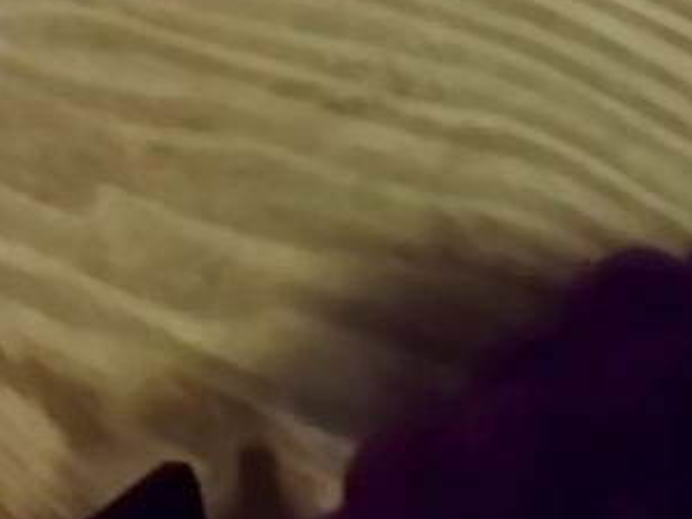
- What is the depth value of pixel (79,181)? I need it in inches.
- 6.9 inches
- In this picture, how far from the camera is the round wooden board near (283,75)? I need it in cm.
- 15.5 centimeters
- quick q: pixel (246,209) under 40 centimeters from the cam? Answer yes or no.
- yes
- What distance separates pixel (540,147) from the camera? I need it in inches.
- 5.5 inches
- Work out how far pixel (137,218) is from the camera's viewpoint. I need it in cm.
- 17.0 centimeters
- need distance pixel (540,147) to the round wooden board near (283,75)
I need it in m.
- 0.047 meters
